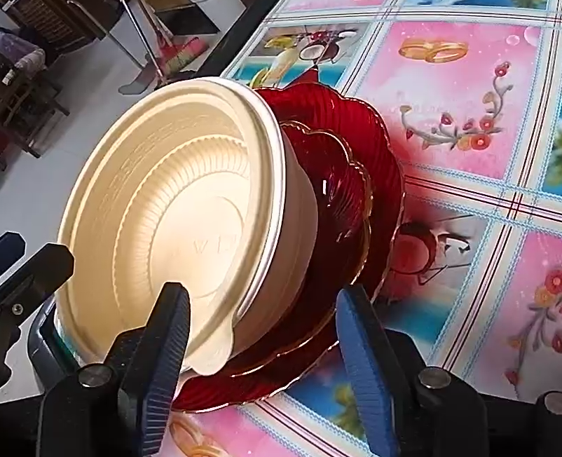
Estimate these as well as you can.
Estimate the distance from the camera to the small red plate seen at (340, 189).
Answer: Somewhere near 9.3 inches.
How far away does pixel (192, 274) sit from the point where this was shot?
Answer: 8.4 inches from the camera.
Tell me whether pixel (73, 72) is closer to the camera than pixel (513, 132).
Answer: no
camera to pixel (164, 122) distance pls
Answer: Somewhere near 8.8 inches.
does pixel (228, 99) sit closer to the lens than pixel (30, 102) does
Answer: yes
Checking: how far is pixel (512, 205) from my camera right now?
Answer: Depth: 8.0 inches.
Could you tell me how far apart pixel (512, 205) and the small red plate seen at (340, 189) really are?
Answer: They're about 3.7 inches apart.
